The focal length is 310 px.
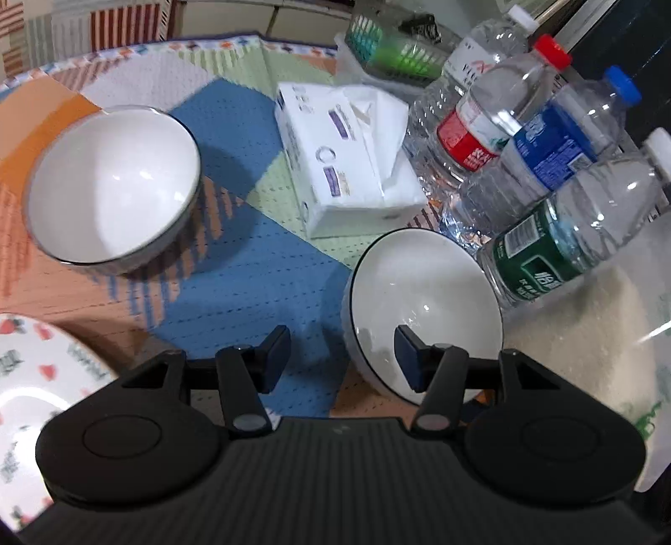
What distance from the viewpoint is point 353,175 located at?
0.702ft

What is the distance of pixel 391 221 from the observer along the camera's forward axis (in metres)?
0.250

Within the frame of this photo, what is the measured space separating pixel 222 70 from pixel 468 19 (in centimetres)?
188.0

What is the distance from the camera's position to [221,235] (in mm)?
216

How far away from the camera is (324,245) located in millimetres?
245

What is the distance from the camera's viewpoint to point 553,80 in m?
0.170

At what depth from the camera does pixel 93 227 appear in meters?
0.172

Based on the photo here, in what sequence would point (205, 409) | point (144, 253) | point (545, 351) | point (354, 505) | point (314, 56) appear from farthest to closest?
point (314, 56)
point (545, 351)
point (205, 409)
point (144, 253)
point (354, 505)

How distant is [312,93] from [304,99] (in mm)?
12

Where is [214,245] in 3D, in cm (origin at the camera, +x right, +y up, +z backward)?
(-8.9, 0.9, -21.1)

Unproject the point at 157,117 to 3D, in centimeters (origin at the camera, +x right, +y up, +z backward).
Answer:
(-12.2, 9.5, -16.9)

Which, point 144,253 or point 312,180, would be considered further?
point 312,180

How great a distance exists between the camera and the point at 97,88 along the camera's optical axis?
0.727 ft

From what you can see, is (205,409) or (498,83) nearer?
(205,409)

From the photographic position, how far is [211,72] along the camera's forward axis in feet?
0.944

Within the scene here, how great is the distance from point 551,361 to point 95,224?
1.116 feet

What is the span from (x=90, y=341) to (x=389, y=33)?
1.201ft

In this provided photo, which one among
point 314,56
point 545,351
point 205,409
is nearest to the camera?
point 205,409

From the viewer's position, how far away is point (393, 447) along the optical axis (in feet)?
0.165

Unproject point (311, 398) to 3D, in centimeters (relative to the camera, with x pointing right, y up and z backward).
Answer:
(-1.8, -9.1, -19.0)

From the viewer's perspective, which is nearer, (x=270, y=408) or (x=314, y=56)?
(x=270, y=408)

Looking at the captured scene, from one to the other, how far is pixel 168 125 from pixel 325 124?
117mm

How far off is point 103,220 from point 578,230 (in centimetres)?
32.4
